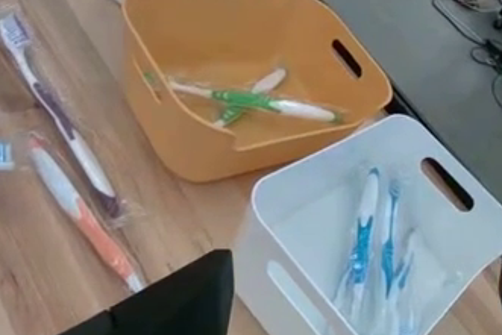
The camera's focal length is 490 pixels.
fingertip-to-white bin at pixel (296, 231) distance ... 28 centimeters
Wrist-cam up/down from the gripper's centerline toward the orange bin at pixel (211, 35) ... Up
the orange bin at pixel (211, 35) horizontal side vs hand ... Left
axial distance tip to the orange bin at pixel (211, 35) ... 35 centimeters
